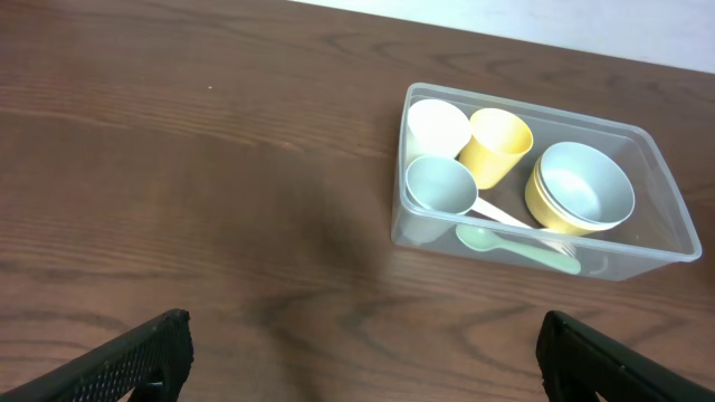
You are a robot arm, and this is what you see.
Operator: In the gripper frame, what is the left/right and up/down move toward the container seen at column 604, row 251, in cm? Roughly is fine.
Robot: right by 25; down by 14
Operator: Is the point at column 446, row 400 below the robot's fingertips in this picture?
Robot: yes
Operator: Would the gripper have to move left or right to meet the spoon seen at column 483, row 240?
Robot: right
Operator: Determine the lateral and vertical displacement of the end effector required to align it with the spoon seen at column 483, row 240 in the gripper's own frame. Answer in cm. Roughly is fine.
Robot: right by 13; down by 13
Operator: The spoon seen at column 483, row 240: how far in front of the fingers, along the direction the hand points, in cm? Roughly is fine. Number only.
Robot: 26
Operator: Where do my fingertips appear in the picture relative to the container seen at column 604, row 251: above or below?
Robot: below
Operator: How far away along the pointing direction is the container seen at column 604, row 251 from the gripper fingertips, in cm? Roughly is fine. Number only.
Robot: 24
